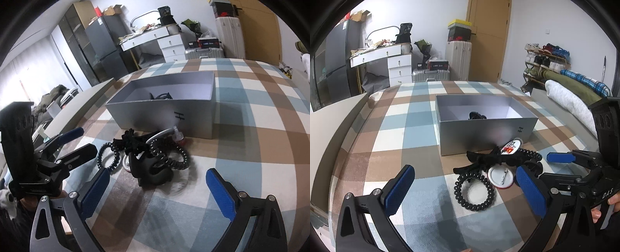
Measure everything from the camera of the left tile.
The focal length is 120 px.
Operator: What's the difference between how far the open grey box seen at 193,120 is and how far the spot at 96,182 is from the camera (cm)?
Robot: 6.6 centimeters
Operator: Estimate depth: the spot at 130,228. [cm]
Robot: 10.8 centimeters
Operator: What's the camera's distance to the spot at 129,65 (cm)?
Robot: 184.2 centimeters
